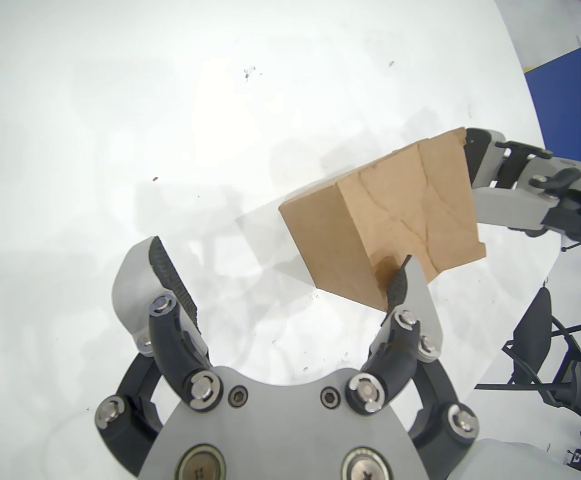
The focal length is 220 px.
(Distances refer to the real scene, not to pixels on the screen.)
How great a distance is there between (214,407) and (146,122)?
0.171 meters

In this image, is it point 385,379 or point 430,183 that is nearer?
point 385,379

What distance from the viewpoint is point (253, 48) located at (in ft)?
0.562

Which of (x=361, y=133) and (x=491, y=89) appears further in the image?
(x=491, y=89)

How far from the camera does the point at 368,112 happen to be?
0.719 ft

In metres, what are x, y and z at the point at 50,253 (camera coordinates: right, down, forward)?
(-0.141, 0.005, 0.123)

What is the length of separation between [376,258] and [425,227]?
39 mm

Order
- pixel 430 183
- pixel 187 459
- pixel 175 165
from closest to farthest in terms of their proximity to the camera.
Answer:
pixel 187 459 < pixel 430 183 < pixel 175 165

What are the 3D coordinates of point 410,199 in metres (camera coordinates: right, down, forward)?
(0.070, -0.025, 0.118)

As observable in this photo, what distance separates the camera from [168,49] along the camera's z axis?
0.147 meters

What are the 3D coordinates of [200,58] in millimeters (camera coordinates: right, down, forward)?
(-62, -141, 155)

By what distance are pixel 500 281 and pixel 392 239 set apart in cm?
35.5

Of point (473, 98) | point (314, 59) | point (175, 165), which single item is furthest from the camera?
point (473, 98)

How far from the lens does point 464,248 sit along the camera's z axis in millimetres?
127

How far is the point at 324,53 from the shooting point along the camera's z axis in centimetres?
19.8

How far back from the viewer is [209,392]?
2.17 inches

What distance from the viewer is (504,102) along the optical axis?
33.9cm

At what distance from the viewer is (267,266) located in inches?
6.96

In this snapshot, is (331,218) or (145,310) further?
(331,218)

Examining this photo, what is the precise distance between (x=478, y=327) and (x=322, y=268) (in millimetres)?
302

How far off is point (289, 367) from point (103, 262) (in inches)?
6.31

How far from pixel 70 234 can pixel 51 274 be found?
1.05 inches

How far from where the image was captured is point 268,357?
0.177m
